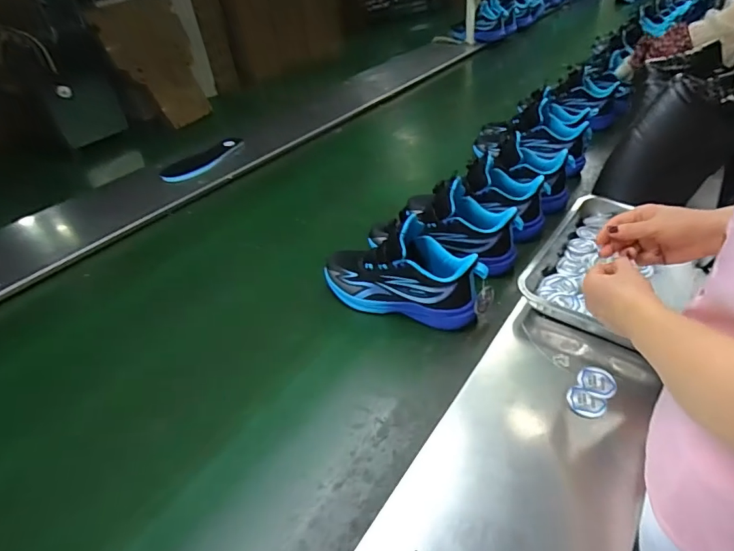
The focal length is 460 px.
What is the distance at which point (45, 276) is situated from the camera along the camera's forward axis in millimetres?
895

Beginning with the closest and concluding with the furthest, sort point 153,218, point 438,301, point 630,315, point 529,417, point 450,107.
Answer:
point 630,315 < point 529,417 < point 438,301 < point 153,218 < point 450,107

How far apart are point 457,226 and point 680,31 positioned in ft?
2.48

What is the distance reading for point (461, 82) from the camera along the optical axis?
207.9 cm

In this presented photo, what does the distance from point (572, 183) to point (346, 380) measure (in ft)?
2.37

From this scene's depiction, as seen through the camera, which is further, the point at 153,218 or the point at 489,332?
the point at 153,218

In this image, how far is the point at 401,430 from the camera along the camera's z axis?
1.925ft

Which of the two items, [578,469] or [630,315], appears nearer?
[630,315]

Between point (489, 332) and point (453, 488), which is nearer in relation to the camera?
point (453, 488)

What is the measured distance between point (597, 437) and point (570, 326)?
17.6 centimetres

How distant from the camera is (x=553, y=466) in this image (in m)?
0.51

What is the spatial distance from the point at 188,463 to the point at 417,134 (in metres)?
2.00

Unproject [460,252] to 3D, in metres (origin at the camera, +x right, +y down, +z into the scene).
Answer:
(0.163, -0.039, 0.780)

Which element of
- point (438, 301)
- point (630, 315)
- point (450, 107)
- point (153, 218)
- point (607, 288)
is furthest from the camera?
point (450, 107)

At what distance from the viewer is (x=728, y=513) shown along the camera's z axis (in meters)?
0.34

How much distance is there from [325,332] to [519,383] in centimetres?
30.8

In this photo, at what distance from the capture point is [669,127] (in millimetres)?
730

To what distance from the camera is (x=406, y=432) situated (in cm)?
58.3

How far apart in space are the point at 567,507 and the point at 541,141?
2.560ft

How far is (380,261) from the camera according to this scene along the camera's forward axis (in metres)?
0.71

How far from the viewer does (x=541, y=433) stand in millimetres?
536

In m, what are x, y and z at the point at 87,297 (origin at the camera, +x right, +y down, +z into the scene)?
(-0.536, 0.043, 0.958)

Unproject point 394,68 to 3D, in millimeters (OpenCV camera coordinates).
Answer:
(133, -950, 2116)
